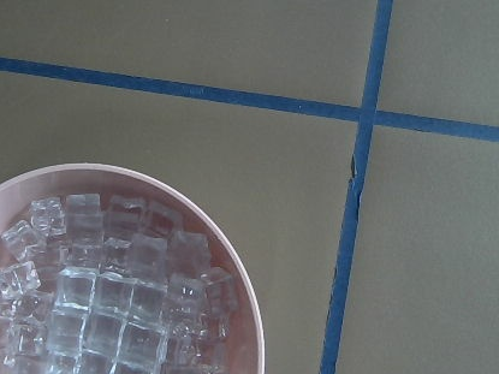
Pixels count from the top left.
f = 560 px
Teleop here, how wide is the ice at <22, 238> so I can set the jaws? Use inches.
The ice at <22, 238> measures 0.8 in across.

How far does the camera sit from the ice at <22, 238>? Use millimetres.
The ice at <22, 238> appears at a camera distance of 358 mm.

